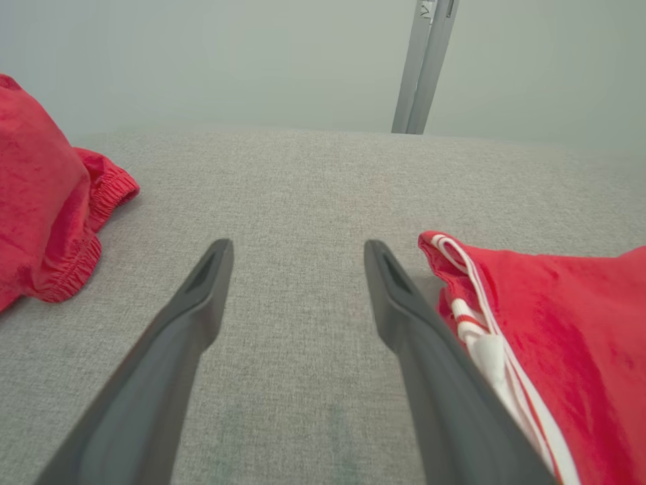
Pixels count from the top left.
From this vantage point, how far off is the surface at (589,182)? 0.339 meters.
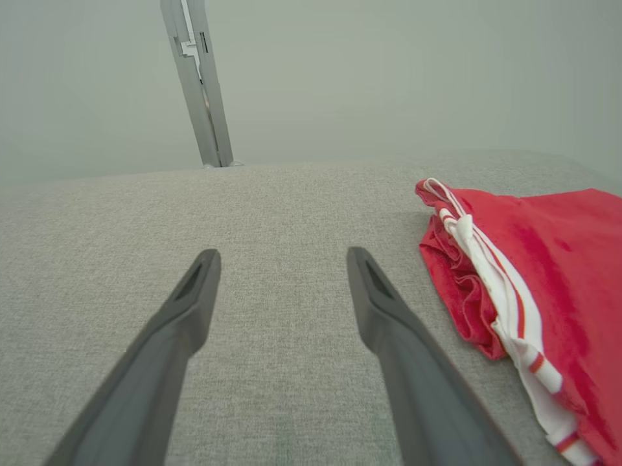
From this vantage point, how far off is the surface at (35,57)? 0.567 meters.
